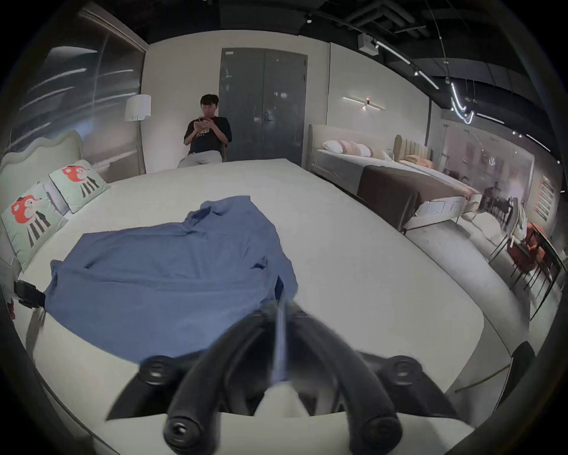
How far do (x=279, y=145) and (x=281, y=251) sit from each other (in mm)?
2826

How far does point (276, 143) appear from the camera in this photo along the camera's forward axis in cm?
267.3

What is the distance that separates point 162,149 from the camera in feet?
6.68

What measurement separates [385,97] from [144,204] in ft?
14.58

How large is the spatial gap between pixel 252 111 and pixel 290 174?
2214 mm

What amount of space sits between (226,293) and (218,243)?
0.417ft

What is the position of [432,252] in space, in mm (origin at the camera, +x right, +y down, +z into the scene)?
(1381, 224, 1161)

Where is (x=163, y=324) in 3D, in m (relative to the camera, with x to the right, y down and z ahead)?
(-0.161, 0.128, 0.162)

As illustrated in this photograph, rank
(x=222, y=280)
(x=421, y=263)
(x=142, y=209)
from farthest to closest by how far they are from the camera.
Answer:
(x=142, y=209)
(x=421, y=263)
(x=222, y=280)

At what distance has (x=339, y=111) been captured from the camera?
101.15 inches

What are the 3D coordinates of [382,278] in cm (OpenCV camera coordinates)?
(18.1, 9.2, 26.8)

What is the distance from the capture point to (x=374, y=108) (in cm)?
263.6

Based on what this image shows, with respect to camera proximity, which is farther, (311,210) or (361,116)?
(361,116)

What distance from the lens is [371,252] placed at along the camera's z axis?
33.2cm

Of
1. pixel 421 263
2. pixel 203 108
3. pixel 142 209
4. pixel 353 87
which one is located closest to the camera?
pixel 421 263

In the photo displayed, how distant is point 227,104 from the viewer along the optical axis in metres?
2.09

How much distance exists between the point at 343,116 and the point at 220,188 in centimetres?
314.1

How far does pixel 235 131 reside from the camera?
7.776 feet

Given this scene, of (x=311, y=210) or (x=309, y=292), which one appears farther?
(x=311, y=210)

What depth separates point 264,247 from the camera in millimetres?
310

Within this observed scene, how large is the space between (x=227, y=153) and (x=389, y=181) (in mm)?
2394

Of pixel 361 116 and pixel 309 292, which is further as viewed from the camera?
pixel 361 116

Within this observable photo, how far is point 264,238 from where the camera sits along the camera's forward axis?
0.34 m
